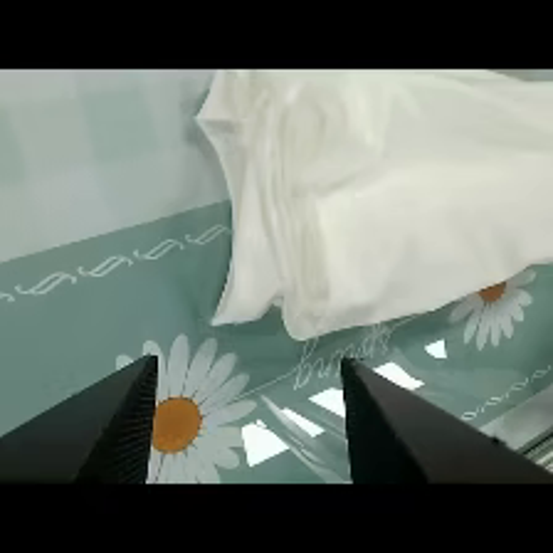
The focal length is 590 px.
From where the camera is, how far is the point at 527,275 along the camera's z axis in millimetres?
549

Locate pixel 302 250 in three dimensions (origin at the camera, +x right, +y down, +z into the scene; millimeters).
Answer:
(31, -25, 416)

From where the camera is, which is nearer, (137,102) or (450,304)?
(137,102)

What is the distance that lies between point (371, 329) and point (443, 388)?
103mm

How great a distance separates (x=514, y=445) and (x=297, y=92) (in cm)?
39.9

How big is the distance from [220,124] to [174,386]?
16.9cm

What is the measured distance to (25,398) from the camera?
0.33 meters

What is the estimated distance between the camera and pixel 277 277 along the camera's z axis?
408 mm

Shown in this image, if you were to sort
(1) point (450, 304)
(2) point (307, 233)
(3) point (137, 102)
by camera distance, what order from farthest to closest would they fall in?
1. (1) point (450, 304)
2. (2) point (307, 233)
3. (3) point (137, 102)

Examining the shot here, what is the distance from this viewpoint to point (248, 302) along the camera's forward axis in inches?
15.69

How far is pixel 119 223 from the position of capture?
34.8 centimetres

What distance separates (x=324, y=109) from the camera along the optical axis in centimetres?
41.4

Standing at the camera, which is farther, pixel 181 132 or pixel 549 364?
pixel 549 364

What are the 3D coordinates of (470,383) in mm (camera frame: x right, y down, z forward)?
(189, 87, 527)

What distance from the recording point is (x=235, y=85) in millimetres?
378

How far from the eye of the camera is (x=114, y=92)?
1.113ft

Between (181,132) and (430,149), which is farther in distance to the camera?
(430,149)

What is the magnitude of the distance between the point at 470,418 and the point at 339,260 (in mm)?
215

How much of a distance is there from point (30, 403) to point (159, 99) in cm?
19.1

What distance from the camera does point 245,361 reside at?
403 mm

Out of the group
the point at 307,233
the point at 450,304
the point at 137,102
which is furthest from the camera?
the point at 450,304

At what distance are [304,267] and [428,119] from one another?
0.16m

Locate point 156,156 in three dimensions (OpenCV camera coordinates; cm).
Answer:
(-6.0, -7.8, 35.6)
